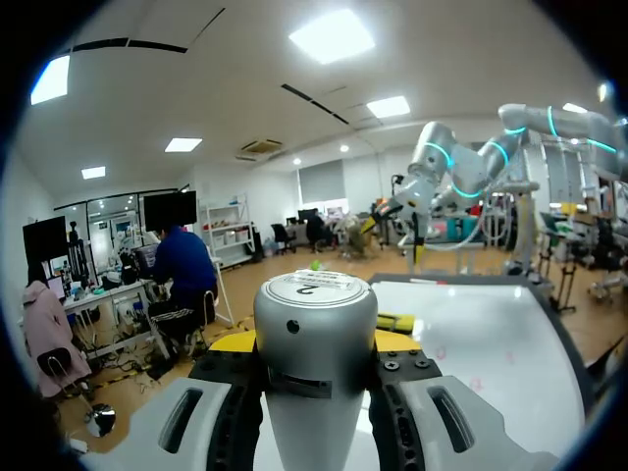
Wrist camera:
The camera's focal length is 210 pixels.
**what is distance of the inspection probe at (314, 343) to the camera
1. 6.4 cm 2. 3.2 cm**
1

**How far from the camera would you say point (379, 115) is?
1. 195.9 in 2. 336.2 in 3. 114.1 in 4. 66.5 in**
3

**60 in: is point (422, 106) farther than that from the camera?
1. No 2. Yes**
2

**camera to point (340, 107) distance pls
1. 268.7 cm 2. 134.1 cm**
1

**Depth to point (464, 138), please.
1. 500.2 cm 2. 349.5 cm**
2

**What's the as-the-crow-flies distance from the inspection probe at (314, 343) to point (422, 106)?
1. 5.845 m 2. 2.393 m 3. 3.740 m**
3

